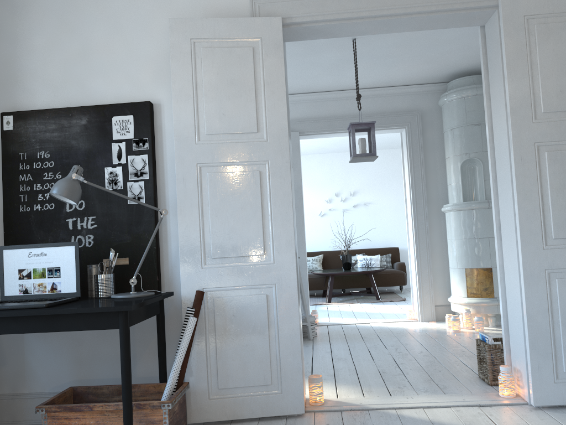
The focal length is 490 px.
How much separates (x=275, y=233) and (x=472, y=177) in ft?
11.1

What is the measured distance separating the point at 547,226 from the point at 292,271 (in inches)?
57.6

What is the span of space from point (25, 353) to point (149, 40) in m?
2.08

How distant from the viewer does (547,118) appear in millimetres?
2791

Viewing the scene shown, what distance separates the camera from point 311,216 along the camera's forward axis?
9.94 m

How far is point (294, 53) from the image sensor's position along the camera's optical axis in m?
4.68

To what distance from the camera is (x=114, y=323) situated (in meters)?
2.25

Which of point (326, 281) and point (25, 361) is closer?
point (25, 361)

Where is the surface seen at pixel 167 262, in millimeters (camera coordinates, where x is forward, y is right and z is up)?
(2976, -703, -246)

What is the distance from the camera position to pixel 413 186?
5.84 meters

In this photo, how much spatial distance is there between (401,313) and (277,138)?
4.33 metres

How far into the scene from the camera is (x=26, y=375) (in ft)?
9.86

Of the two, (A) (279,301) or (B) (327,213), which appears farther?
(B) (327,213)

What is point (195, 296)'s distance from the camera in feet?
8.93

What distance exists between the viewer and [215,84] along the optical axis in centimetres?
287

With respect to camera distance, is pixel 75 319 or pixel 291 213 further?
pixel 291 213

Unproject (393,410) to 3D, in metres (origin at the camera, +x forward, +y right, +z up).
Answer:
(2.84, 0.64, -1.09)

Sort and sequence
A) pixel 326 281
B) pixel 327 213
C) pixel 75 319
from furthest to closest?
pixel 327 213 → pixel 326 281 → pixel 75 319

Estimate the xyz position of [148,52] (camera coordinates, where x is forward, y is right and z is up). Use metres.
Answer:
(3.05, -0.84, 1.05)

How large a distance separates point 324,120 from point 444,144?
1.43m

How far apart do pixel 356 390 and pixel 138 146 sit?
2102 millimetres

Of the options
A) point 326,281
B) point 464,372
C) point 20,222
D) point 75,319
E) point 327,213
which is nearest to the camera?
point 75,319

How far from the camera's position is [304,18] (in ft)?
9.70
